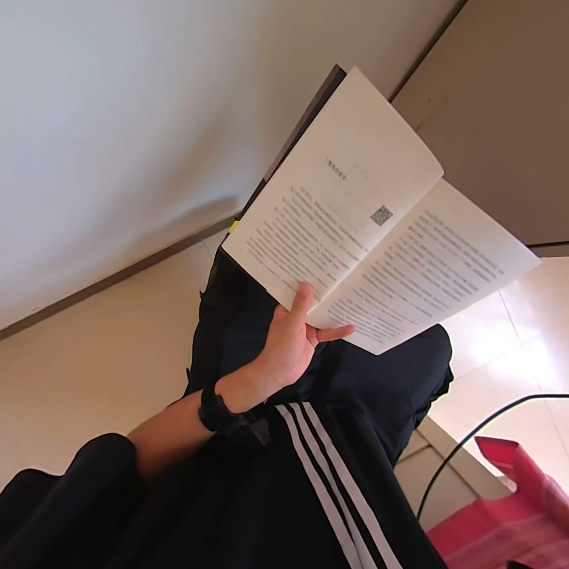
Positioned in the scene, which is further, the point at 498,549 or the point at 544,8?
the point at 498,549

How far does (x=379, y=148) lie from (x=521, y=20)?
44.1 cm

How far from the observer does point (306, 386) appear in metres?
0.495

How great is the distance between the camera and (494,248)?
0.242 m

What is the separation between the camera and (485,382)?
0.940 m

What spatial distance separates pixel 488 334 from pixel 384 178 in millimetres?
987

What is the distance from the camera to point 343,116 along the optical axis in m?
0.200

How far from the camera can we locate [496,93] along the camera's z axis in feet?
1.343

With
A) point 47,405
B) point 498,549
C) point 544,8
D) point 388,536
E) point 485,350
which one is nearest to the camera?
point 388,536

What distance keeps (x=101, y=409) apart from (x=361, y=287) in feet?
3.105

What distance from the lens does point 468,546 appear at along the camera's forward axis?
473mm

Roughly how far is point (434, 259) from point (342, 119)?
0.530 ft

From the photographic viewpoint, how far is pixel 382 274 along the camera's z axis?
0.276m

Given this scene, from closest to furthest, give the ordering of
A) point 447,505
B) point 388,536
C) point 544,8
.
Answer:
point 388,536
point 544,8
point 447,505

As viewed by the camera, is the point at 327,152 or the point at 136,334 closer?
the point at 327,152

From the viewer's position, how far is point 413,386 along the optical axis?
1.765 feet

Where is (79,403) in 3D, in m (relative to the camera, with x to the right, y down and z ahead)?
(-0.662, 0.383, 0.808)

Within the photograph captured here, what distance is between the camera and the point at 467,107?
0.453 meters

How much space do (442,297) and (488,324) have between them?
0.843 metres

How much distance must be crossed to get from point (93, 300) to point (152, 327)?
198 mm

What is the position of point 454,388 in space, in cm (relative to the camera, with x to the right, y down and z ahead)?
(67.0, 41.0, 99.0)

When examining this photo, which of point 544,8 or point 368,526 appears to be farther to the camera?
point 544,8

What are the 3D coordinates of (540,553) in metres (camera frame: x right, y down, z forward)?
(0.441, 0.464, 0.432)
